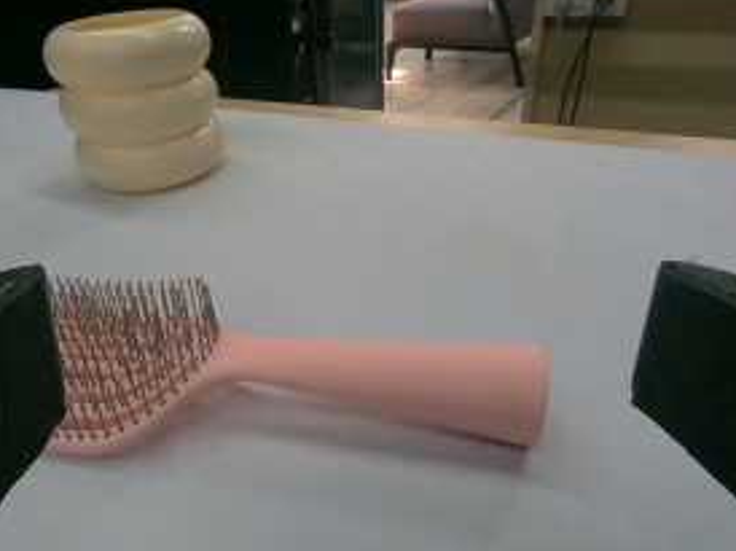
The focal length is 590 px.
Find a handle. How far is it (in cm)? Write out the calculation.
Pixel: (457, 385)
Edges: (258, 383), (545, 395)
Apparent size = √((545 - 258)² + (395 - 383)²) = 287 px
Physical size ≈ 8.9 cm
Distance from the camera = focal length · physical size / apparent size = 590 · 8.9 / 287 = 18.3 cm
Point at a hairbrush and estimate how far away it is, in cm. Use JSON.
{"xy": [417, 380], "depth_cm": 17.5}
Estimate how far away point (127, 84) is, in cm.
34.1
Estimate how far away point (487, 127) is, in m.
0.499
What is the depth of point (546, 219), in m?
0.304
